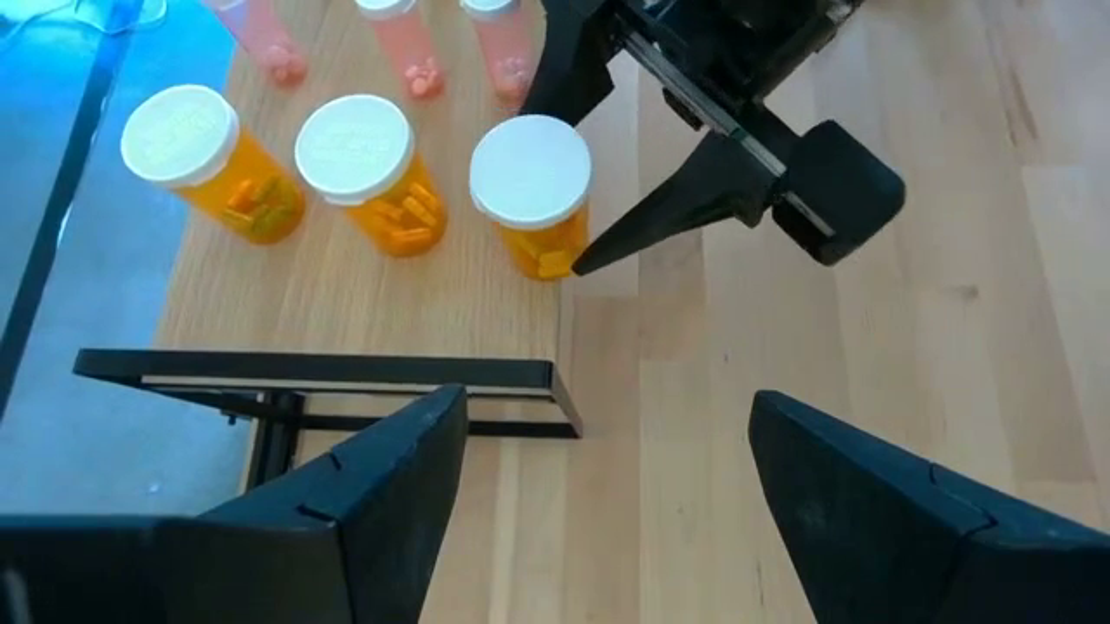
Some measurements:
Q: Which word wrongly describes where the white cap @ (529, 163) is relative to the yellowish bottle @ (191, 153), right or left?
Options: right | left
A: left
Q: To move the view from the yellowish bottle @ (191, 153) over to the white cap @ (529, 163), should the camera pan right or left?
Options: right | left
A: right
